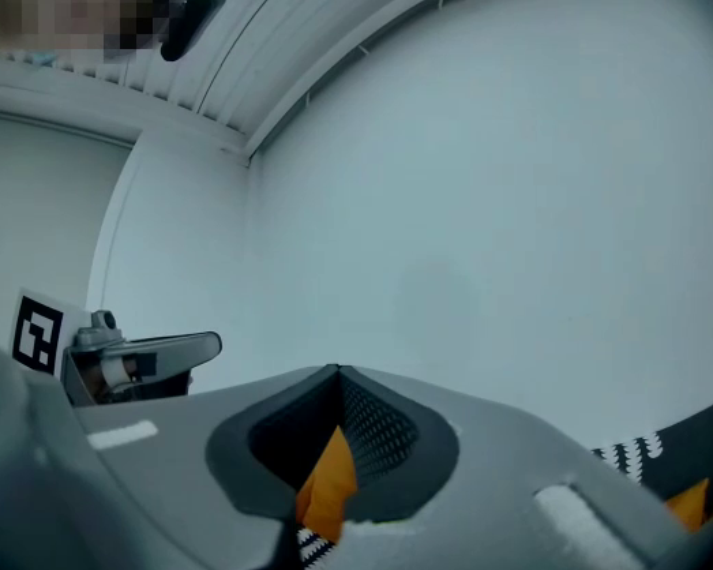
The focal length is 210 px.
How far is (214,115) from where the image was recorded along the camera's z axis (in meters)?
1.171

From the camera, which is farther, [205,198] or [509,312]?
[205,198]

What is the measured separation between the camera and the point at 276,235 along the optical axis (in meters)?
1.193

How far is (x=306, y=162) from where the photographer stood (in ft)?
3.568

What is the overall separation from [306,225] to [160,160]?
4.255 feet

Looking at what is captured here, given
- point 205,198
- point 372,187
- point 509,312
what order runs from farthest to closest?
point 205,198
point 372,187
point 509,312

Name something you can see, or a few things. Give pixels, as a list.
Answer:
- orange cushion [329,475]
- sofa [709,453]

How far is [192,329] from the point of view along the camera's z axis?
3.386ft

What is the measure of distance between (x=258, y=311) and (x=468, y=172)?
4.301 feet

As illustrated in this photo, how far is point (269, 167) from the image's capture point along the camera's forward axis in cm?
139.3

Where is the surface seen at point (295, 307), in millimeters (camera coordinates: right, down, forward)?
(-309, 117, 1012)

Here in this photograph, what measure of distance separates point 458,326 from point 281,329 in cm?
86.9

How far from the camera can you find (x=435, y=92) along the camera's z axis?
61.5 cm

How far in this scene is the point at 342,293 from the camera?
84.0 cm

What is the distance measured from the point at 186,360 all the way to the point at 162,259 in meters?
1.348

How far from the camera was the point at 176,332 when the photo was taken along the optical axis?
37.63 inches

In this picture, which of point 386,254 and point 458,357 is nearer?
point 458,357

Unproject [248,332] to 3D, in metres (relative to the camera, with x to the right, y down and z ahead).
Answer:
(-0.738, 0.335, 1.304)
